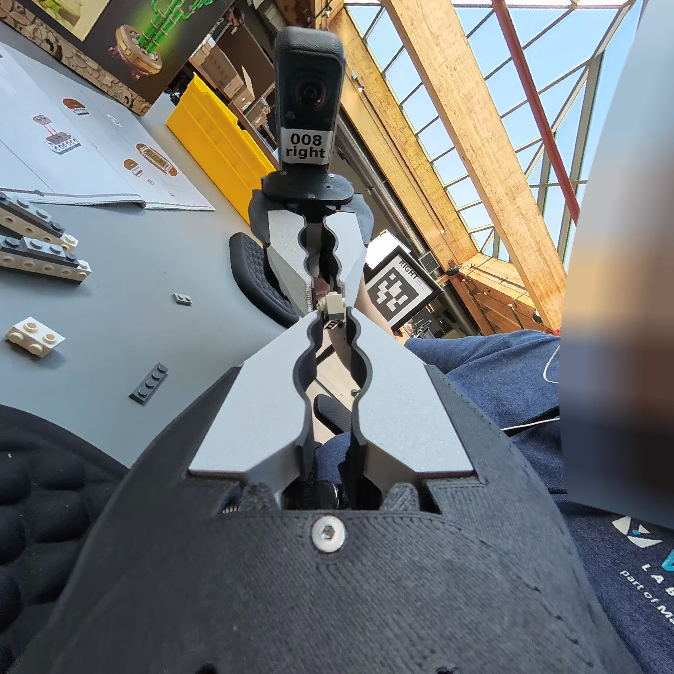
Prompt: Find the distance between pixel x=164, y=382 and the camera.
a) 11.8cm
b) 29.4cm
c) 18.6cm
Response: c

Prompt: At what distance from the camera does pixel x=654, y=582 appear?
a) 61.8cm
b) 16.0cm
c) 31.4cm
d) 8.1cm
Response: b

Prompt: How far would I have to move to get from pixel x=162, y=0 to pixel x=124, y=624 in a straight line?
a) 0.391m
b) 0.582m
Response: b

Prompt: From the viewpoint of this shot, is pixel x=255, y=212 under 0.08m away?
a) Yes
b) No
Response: b

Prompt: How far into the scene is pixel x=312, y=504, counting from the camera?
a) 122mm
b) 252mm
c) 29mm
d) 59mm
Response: b

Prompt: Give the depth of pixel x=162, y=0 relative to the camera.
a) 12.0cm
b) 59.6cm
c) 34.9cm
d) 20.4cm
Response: c

